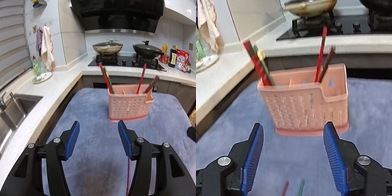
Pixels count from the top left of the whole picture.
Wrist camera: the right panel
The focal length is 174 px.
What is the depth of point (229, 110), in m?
0.571
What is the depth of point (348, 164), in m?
0.077
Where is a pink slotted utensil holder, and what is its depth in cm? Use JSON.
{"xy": [305, 105], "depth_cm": 36.6}
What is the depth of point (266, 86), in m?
0.399
